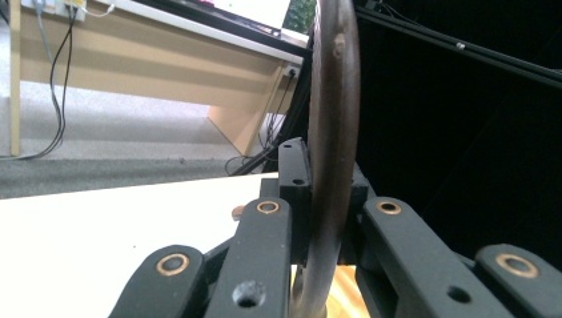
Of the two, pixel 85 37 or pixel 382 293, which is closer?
pixel 382 293

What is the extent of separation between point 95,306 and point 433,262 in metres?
0.23

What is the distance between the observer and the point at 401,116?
1.14m

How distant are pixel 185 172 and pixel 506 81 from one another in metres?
1.39

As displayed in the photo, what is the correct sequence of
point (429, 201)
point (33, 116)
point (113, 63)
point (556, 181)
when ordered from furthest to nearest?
point (33, 116), point (113, 63), point (429, 201), point (556, 181)

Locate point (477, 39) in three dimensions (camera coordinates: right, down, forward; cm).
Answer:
(65.9, -40.2, 96.3)

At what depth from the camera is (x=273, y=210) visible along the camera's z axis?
0.249 ft

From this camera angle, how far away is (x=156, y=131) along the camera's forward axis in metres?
1.76

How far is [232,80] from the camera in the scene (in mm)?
1569

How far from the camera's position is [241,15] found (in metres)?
1.69

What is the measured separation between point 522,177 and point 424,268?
1.10 m

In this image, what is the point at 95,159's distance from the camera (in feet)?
4.41

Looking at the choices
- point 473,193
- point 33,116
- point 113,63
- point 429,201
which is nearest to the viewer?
point 473,193

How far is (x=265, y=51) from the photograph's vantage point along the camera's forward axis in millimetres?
1511

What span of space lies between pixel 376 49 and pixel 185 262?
1.30 metres

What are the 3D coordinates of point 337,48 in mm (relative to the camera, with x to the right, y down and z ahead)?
(13, -25, 65)

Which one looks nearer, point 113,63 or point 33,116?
point 113,63

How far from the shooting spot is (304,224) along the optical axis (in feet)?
0.29

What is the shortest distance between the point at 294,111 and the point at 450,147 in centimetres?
69.8

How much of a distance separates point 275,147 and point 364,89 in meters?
0.52

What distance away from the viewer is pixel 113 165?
1.36 m

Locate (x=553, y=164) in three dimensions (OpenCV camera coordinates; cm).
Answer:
(79.2, 1.5, 83.4)

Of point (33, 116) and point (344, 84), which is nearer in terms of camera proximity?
point (344, 84)
